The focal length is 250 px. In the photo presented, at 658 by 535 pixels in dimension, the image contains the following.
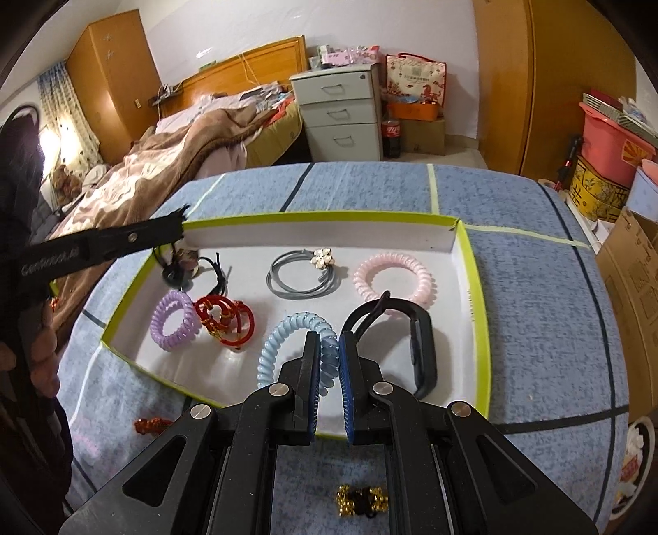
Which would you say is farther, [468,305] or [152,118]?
[152,118]

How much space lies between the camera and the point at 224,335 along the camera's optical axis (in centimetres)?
16.6

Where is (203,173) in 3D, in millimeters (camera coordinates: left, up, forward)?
(366, 305, 642)

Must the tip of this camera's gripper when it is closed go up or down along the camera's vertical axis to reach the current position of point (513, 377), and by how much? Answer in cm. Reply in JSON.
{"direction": "down", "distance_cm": 2.5}

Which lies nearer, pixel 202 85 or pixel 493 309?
pixel 493 309

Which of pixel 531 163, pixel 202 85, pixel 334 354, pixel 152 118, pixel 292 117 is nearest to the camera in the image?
pixel 334 354

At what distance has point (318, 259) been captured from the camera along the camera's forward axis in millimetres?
185

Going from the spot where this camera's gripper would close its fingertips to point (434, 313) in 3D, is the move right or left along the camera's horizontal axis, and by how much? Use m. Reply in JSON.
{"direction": "right", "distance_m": 0.069}

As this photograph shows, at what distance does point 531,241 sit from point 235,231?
278 mm

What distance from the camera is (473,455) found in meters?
0.043

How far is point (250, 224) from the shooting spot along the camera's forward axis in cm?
21.7

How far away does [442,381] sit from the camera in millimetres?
127

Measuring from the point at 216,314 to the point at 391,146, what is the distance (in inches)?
55.22

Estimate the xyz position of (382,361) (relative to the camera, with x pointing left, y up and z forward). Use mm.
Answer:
(-33, -50, 142)

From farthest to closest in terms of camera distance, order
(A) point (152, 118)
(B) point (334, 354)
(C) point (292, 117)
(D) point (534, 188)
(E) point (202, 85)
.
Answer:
(A) point (152, 118), (E) point (202, 85), (C) point (292, 117), (D) point (534, 188), (B) point (334, 354)

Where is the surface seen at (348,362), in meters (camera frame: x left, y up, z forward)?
(-0.008, -0.032, 0.090)

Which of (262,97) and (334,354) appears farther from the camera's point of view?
(262,97)

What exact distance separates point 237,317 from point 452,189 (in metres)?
0.240

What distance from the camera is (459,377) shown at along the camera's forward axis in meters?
0.125

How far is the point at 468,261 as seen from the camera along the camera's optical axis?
146mm

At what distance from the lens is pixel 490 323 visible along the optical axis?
0.464 ft

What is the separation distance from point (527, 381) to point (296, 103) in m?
1.356

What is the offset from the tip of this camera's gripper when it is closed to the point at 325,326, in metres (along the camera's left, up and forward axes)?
(0.002, 0.010, 0.001)

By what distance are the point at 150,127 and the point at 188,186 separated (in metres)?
2.035

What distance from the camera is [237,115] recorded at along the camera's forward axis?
101.9 cm

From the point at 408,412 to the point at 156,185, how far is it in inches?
32.61

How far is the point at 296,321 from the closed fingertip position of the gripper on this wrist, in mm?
23
